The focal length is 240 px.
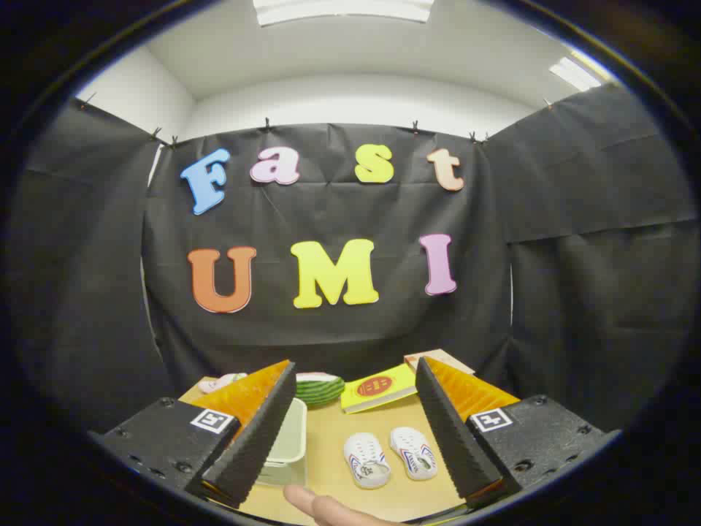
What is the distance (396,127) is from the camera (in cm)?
104.4

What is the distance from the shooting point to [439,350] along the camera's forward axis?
2.866ft

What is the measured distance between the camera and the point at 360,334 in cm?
94.2

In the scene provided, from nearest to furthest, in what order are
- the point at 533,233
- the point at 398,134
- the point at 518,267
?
the point at 533,233 < the point at 518,267 < the point at 398,134

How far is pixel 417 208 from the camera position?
100.8 cm

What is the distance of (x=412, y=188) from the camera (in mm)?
1017

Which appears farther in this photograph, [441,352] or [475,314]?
[475,314]

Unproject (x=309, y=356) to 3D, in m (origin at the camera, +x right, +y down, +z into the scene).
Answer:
(-0.175, 0.451, 0.905)

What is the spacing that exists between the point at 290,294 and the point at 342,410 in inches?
21.97

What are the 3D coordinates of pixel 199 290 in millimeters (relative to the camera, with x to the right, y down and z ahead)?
(-667, 136, 877)

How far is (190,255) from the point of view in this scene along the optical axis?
0.880 m

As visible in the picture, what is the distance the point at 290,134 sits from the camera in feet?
3.214

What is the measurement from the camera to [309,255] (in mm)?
954

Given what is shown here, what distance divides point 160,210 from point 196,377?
3.138ft

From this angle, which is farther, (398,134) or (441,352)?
(398,134)

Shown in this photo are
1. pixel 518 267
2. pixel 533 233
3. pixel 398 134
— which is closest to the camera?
pixel 533 233

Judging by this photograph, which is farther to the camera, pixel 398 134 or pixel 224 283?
pixel 398 134

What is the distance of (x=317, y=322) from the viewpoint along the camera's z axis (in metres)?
0.929

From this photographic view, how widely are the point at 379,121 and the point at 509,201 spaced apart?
83.7cm

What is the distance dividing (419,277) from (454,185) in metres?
0.560

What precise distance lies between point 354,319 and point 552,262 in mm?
931

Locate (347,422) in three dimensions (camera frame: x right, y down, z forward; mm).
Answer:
(-15, 575, 573)

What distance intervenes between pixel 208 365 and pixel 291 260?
707mm
